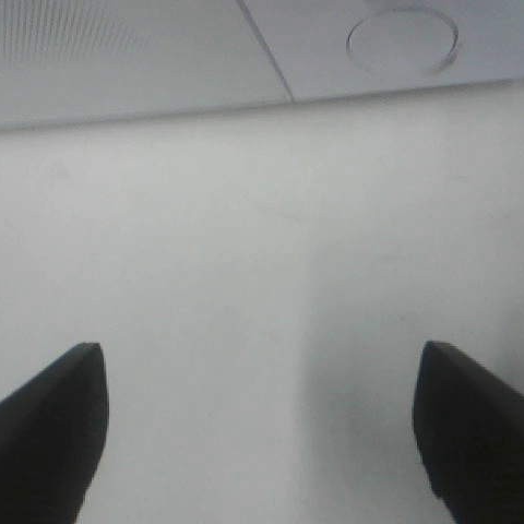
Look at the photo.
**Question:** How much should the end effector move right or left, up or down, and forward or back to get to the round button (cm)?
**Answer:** 4.9 cm right, 6.9 cm up and 9.0 cm forward

